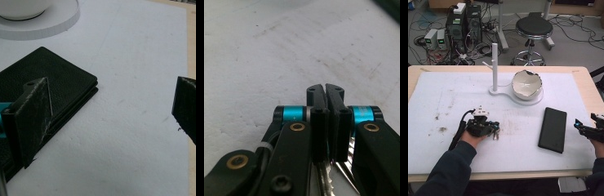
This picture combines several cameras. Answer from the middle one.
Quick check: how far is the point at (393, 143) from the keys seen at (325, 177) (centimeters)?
About 4.1 cm
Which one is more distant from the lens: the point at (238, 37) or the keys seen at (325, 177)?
The point at (238, 37)
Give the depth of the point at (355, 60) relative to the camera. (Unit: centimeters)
About 16.8 cm
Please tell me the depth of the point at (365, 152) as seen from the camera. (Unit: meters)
About 0.065 m
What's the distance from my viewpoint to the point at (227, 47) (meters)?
About 0.145 m
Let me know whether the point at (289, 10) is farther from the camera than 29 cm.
No
